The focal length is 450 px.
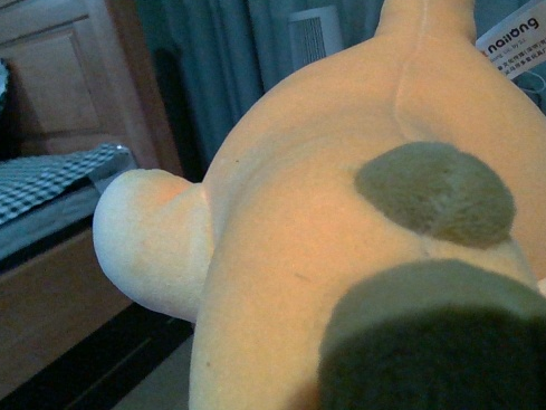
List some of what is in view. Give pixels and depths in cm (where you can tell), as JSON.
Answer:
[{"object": "white tag", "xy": [526, 34]}, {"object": "toy", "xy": [315, 245], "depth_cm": 7.0}]

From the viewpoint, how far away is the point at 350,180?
2.92 inches

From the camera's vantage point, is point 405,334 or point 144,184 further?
point 144,184

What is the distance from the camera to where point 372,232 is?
6.9 cm

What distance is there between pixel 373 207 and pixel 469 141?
0.178 feet

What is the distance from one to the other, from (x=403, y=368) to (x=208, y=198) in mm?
80

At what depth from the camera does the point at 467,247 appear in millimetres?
71

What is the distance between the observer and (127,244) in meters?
0.131

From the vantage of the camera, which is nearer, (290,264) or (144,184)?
(290,264)

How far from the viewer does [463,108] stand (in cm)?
11.7

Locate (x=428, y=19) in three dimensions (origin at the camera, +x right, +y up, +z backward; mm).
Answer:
(54, 65, -154)

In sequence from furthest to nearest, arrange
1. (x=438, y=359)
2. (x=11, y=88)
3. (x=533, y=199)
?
(x=11, y=88) > (x=533, y=199) > (x=438, y=359)

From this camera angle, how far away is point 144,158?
0.870 metres

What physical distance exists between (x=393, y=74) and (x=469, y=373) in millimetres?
89

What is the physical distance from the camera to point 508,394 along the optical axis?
58 millimetres

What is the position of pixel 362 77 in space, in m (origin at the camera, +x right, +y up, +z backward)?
(0.025, 0.035, -0.124)

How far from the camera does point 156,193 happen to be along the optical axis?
0.141 meters
